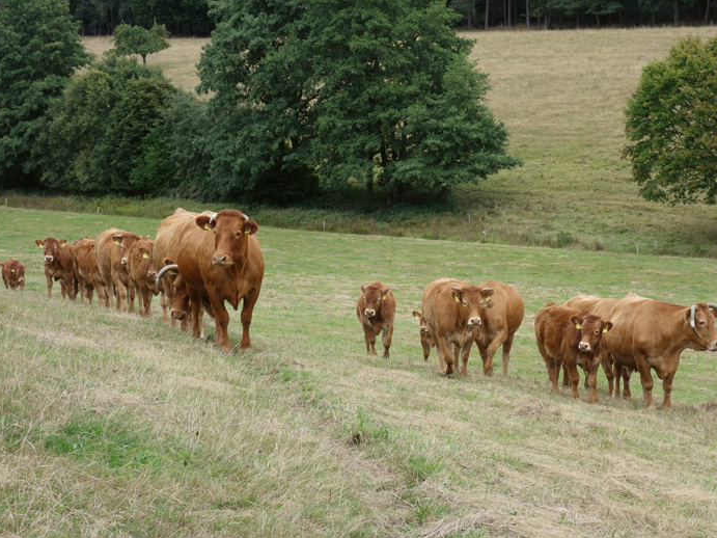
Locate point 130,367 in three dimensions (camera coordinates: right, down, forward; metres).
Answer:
(-2.37, 1.02, 7.82)

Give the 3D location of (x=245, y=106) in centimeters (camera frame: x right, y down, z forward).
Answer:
(-796, -1145, 5294)

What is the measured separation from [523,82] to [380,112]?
32.9 m

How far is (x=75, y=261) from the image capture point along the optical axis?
2071 cm

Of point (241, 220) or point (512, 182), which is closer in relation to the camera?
point (241, 220)

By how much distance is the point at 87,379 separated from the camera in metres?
6.77

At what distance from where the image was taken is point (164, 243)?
14162 mm

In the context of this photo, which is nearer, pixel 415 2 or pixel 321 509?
pixel 321 509

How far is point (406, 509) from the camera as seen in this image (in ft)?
17.9

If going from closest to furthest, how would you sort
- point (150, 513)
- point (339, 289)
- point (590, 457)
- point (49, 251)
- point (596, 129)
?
point (150, 513), point (590, 457), point (49, 251), point (339, 289), point (596, 129)

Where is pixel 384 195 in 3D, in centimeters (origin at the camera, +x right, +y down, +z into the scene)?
(177, -497, 5081)

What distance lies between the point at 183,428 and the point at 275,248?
32.0 metres

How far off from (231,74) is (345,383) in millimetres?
44317

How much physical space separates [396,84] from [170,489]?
143ft

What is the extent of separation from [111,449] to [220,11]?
51.0 m

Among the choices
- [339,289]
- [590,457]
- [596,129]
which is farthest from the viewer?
[596,129]

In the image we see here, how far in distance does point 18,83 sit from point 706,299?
198ft

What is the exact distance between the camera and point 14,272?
2330 cm

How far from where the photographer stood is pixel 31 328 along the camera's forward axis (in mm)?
9992

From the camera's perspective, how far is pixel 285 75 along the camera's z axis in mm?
48947

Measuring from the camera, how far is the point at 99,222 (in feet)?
149

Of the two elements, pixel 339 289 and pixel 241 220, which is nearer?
pixel 241 220

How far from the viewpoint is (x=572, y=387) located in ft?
44.0
